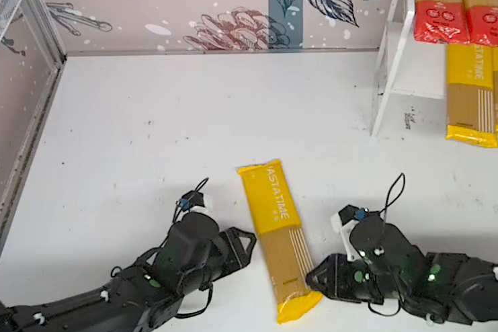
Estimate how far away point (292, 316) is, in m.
0.823
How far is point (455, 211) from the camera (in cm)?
97.8
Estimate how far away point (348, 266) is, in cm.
76.0
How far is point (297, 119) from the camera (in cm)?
109.6
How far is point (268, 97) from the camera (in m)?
1.138
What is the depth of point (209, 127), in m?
1.094
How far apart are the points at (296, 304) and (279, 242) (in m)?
0.111
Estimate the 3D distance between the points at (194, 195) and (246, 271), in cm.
18.3
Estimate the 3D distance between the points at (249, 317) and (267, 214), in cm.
18.3
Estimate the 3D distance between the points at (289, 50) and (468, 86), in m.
0.484
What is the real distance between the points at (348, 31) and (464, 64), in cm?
35.1
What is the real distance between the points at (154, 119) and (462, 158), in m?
0.675
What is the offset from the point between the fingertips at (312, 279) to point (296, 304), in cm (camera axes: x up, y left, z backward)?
-3.8, 2.9, 1.0
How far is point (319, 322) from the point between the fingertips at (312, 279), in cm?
7.2
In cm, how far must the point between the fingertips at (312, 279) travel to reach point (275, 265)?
7.3
